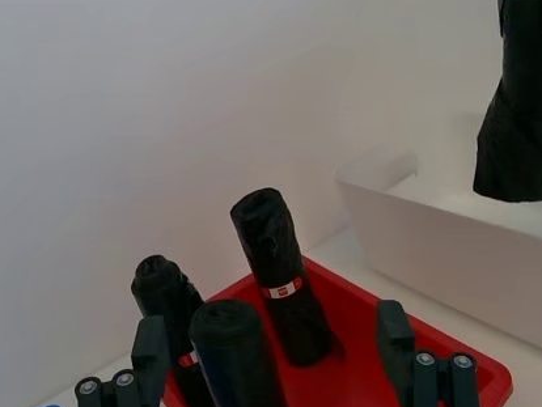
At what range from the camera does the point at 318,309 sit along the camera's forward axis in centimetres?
45.3

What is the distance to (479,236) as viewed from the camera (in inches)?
15.76

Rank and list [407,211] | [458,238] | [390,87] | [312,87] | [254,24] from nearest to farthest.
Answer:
[458,238], [407,211], [254,24], [312,87], [390,87]

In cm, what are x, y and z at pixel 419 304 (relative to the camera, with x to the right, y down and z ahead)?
(14.0, 9.4, 50.5)

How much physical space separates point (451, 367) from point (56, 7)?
1.400ft

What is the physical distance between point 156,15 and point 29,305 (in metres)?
0.302

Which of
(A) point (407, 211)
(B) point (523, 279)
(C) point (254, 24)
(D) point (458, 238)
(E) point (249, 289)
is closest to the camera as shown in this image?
(B) point (523, 279)

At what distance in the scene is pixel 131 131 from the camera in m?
0.496

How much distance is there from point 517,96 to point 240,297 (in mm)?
292

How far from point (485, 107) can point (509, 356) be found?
17.08 inches

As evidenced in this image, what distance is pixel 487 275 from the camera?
0.418 metres

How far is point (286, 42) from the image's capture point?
1.831ft

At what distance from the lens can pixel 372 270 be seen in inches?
22.75

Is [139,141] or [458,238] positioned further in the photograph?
[139,141]

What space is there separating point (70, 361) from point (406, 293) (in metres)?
0.343

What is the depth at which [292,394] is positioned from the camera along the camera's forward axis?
1.472 ft

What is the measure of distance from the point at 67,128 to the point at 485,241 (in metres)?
0.368

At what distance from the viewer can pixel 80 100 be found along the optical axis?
1.520 feet

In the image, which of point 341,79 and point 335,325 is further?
point 341,79

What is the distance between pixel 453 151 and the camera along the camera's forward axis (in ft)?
2.029

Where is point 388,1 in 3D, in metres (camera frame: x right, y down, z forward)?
(0.144, -0.247, 0.617)

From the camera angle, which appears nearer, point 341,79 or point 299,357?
point 299,357

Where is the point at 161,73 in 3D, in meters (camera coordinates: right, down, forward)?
(-0.108, -0.128, 0.496)
